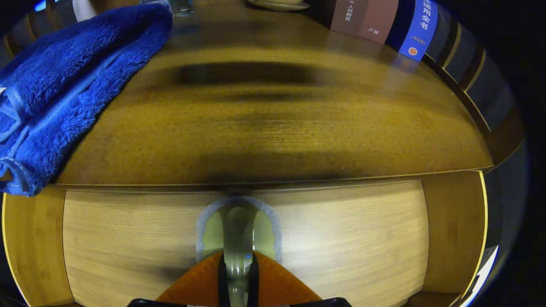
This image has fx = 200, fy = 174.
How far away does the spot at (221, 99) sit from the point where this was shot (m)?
0.093 m.

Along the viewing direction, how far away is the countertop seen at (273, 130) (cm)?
8.7 cm.

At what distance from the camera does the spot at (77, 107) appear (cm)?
6.5 cm.

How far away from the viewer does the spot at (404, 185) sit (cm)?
8.3 cm.

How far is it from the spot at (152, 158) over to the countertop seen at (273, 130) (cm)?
5.4 cm.

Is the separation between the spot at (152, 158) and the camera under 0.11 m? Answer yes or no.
Yes.

